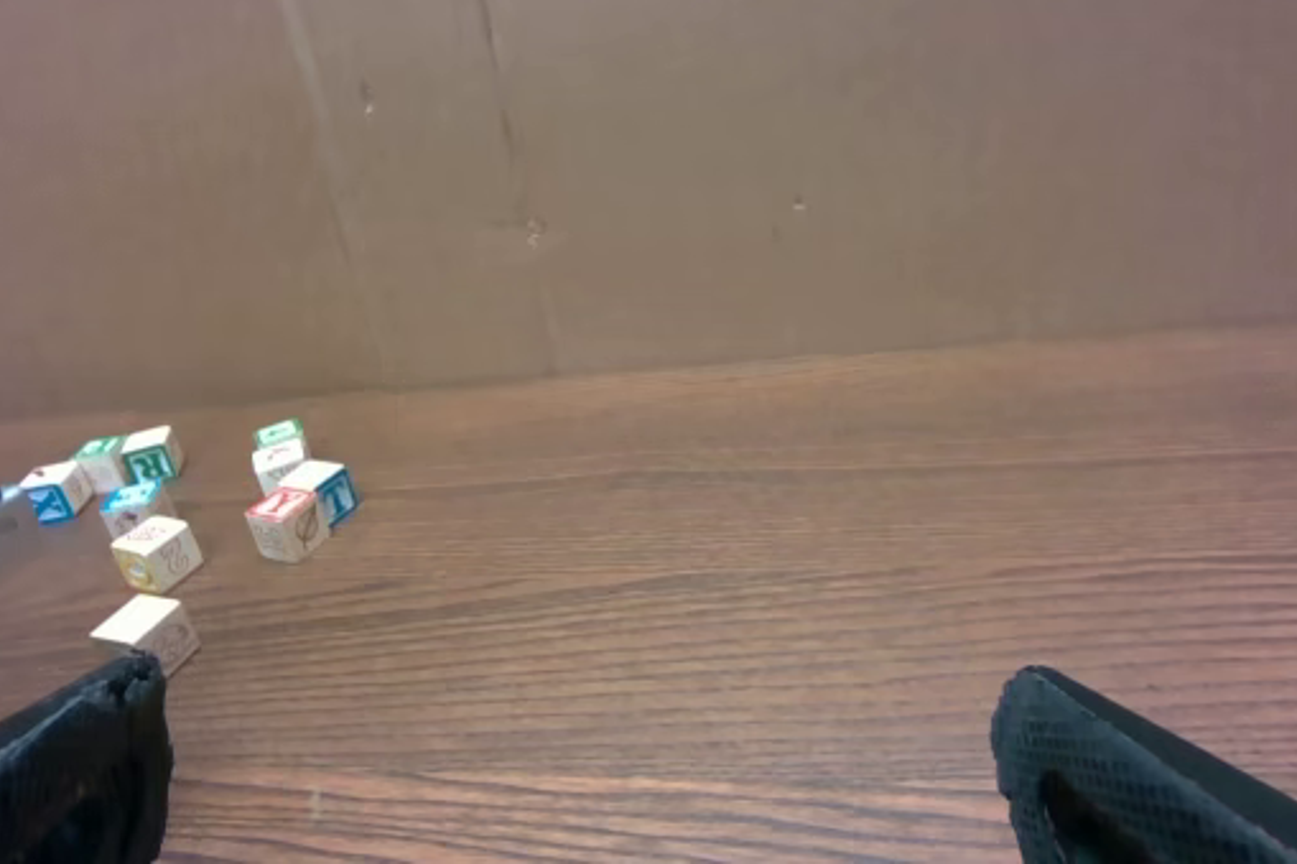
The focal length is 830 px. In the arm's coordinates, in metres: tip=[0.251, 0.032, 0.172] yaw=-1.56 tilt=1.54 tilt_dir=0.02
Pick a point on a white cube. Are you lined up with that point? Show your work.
White cube: pixel (284, 518)
Spot straight below the gripper: below the picture
Error right in the picture ≈ -0.207 m
Error up in the picture ≈ 0.313 m
Picture right, in the arm's axes = (cos(yaw), sin(yaw)) = (cos(-1.56), sin(-1.56)) = (0.011, -1.000)
Picture up, in the arm's axes = (-sin(yaw), cos(yaw)) = (1.000, 0.011)
Move = error right × picture right + error up × picture up = -0.207 × (0.011, -1.000) + 0.313 × (1.000, 0.011) = (0.311, 0.210) m
Target = tip + move = (0.251, 0.032) + (0.311, 0.210) = (0.562, 0.242) m
Distance to move = √(0.311² + 0.210²) = 0.375 m
Lined up (within 0.02 m)? 0.375 ≥ 0.02, so no
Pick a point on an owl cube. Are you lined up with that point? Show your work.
Owl cube: pixel (317, 477)
Spot straight below the gripper: below the picture
Error right in the picture ≈ -0.199 m
Error up in the picture ≈ 0.351 m
Picture right, in the arm's axes = (cos(yaw), sin(yaw)) = (cos(-1.56), sin(-1.56)) = (0.011, -1.000)
Picture up, in the arm's axes = (-sin(yaw), cos(yaw)) = (1.000, 0.011)
Move = error right × picture right + error up × picture up = -0.199 × (0.011, -1.000) + 0.351 × (1.000, 0.011) = (0.349, 0.203) m
Target = tip + move = (0.251, 0.032) + (0.349, 0.203) = (0.600, 0.235) m
Distance to move = √(0.349² + 0.203²) = 0.404 m
Lined up (within 0.02 m)? 0.404 ≥ 0.02, so no
